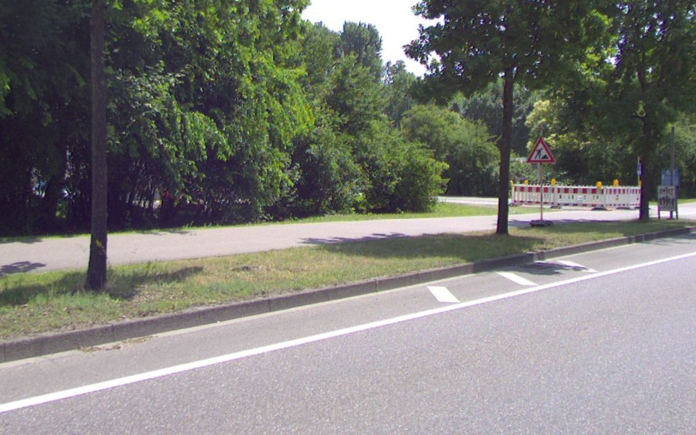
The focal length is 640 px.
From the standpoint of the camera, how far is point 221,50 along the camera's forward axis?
58.8 ft

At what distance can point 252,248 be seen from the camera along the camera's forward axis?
11126 millimetres

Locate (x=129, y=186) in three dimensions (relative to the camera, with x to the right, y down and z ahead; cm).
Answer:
(-650, -84, 1843)

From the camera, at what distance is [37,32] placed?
435 inches

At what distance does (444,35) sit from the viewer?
13688 mm

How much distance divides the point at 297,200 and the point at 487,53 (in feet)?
36.3

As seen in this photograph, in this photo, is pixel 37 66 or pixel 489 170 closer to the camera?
pixel 37 66

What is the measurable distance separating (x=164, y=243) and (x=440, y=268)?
184 inches

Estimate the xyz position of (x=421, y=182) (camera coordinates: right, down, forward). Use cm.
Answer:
(290, -142, 2708)

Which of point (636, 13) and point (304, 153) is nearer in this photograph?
point (636, 13)

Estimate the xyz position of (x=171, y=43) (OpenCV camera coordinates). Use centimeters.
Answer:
(-454, -431, 1591)

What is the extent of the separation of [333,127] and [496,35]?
1092 cm

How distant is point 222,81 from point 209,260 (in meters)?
9.07

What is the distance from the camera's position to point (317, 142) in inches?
905

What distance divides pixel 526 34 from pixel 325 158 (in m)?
10.1

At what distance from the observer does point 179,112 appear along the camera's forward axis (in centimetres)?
1443

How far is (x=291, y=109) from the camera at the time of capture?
19.3 m

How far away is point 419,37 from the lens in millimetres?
14045

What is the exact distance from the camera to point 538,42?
13.9 m

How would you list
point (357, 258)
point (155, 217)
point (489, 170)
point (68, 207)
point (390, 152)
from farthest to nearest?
1. point (489, 170)
2. point (390, 152)
3. point (155, 217)
4. point (68, 207)
5. point (357, 258)

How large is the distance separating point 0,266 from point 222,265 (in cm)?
303

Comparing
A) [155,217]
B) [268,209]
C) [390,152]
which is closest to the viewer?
[155,217]

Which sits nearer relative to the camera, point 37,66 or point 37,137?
point 37,66
